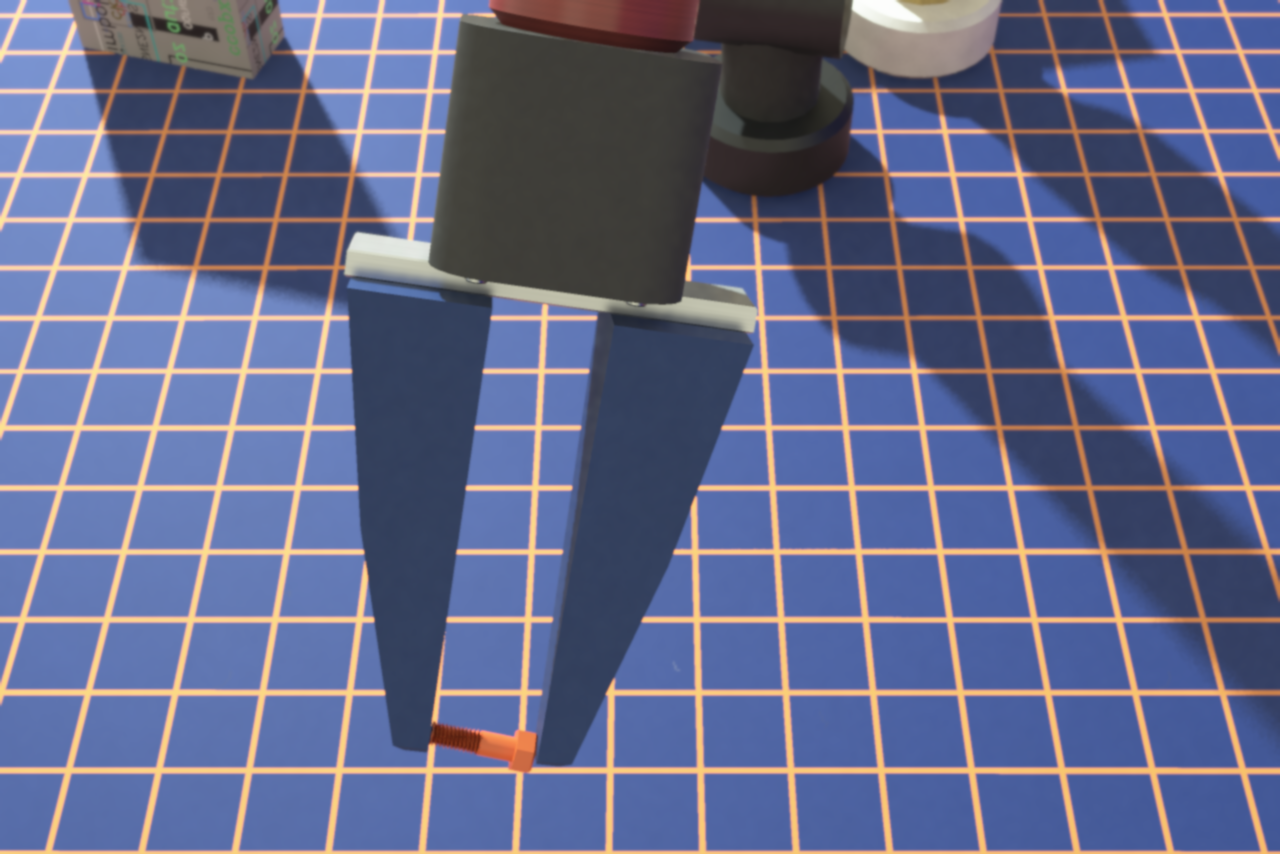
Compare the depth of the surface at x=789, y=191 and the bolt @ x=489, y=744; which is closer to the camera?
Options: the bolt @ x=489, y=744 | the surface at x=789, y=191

the bolt @ x=489, y=744

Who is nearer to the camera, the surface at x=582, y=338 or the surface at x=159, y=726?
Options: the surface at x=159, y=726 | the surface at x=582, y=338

the surface at x=159, y=726

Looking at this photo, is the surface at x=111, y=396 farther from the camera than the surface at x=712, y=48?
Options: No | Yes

No

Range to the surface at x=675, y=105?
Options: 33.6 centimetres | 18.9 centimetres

33.6 centimetres

